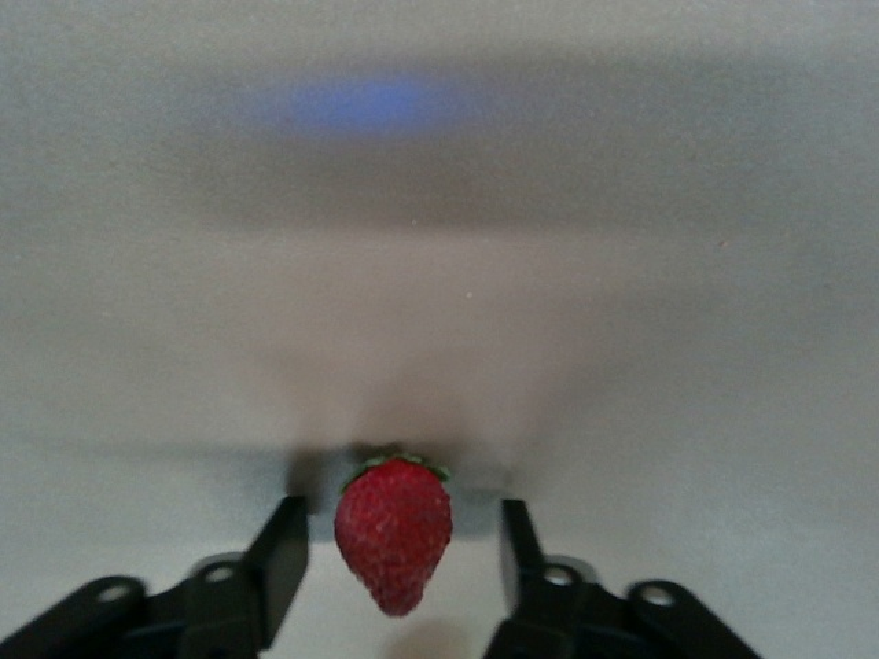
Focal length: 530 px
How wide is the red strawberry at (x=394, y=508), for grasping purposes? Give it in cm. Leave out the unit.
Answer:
2.9
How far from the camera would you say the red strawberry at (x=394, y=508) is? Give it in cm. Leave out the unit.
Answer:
12.7
